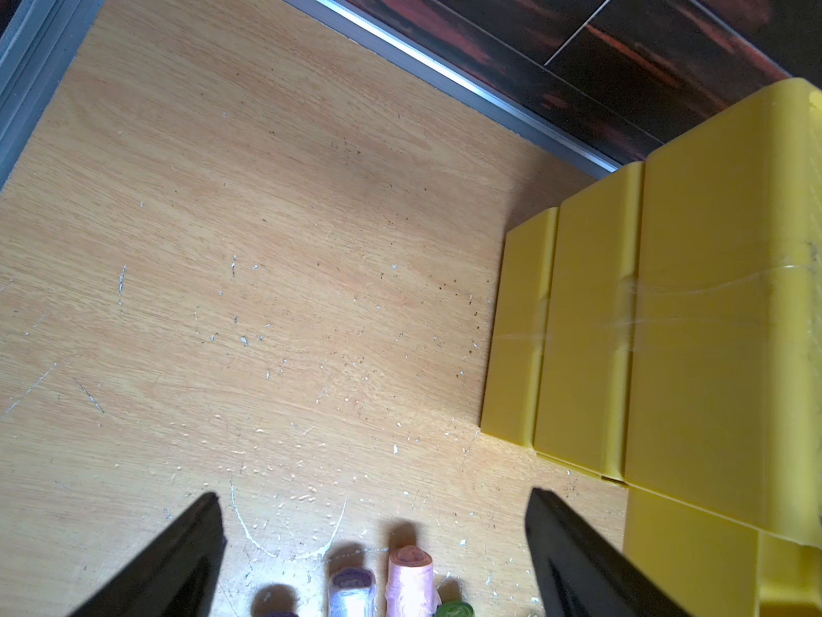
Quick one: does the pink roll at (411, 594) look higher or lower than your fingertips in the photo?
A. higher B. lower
B
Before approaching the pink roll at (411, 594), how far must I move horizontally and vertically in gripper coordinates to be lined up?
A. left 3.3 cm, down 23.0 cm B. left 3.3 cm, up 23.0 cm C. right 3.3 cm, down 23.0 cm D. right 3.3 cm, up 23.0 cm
C
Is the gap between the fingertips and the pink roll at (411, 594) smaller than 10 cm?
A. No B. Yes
A
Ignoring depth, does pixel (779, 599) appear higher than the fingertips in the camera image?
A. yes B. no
B
